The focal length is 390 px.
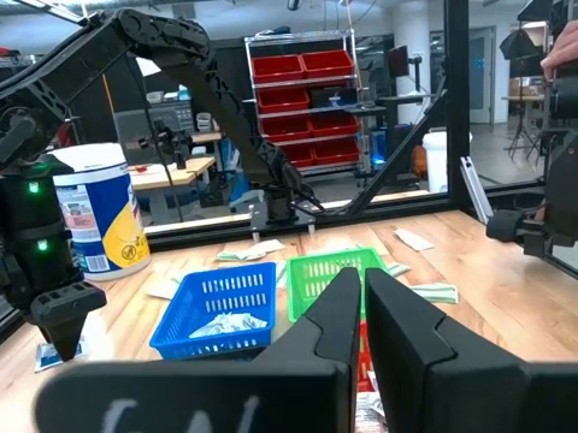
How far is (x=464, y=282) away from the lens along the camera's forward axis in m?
0.49

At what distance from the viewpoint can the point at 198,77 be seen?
56.7cm

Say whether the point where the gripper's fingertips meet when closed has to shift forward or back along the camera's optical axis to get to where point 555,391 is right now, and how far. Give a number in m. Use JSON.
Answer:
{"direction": "back", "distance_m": 0.075}

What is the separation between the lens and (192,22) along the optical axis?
54.0 cm

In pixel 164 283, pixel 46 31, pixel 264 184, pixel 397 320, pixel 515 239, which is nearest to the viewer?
pixel 397 320

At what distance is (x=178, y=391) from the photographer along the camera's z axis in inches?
1.43

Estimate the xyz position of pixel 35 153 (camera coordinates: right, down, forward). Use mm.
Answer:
(-242, -61, 399)

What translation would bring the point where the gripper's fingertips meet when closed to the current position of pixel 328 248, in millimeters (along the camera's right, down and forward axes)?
(47, 34, 555)

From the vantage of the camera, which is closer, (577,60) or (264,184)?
(577,60)

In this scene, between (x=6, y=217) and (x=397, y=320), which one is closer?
(x=397, y=320)

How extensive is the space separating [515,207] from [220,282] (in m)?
0.61

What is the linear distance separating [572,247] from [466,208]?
290 mm

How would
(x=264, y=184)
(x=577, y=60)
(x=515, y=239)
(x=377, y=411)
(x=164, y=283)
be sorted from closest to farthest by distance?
1. (x=377, y=411)
2. (x=577, y=60)
3. (x=515, y=239)
4. (x=164, y=283)
5. (x=264, y=184)

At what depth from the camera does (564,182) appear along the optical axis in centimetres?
36.2

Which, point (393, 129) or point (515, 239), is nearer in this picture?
point (515, 239)

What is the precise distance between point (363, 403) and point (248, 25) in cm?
381.3

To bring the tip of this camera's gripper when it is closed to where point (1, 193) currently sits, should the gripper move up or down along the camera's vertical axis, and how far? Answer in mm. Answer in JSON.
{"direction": "up", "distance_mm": 42}

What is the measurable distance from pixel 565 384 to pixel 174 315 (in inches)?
16.71

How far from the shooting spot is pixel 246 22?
3.58 metres

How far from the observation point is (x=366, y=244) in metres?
0.65

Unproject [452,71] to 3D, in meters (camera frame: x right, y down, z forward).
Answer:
(0.301, -0.267, 0.691)

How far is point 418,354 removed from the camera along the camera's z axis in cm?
6.1

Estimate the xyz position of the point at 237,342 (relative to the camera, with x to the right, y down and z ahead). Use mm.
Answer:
(-45, 113, 353)

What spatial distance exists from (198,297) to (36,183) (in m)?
0.21

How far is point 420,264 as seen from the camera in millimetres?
554

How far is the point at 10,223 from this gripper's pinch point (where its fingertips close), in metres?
0.40

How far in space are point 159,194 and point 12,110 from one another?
1.77 m
